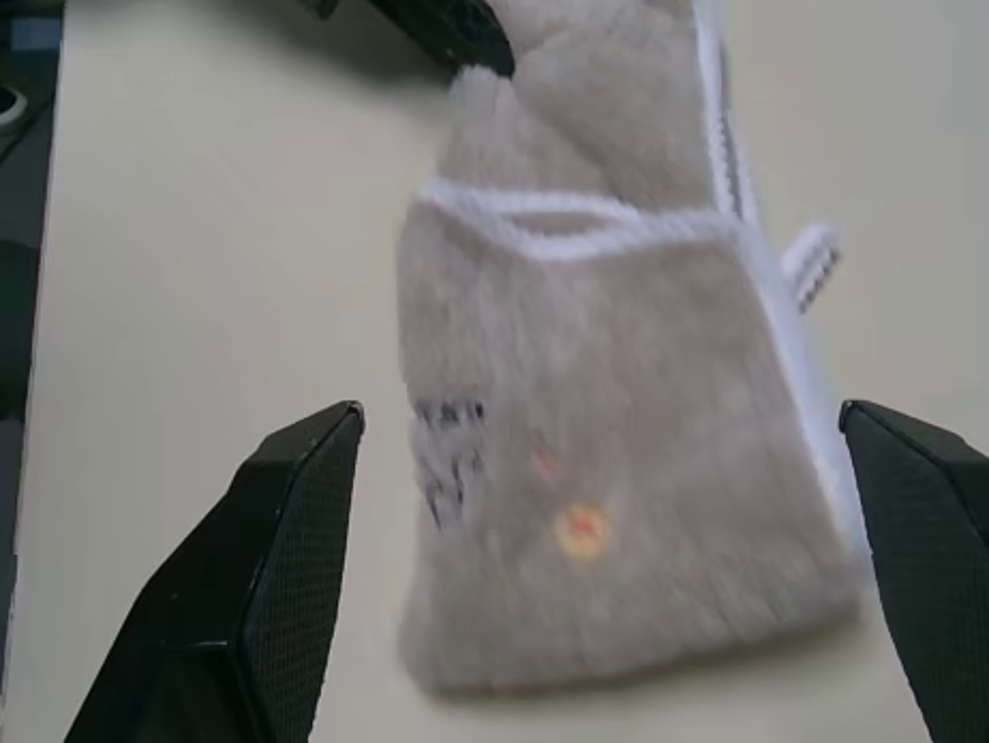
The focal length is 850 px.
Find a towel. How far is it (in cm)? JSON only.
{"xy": [641, 495], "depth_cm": 27.2}
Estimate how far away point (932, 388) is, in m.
0.281
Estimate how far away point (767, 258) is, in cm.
29.9
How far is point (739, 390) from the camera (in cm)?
28.2
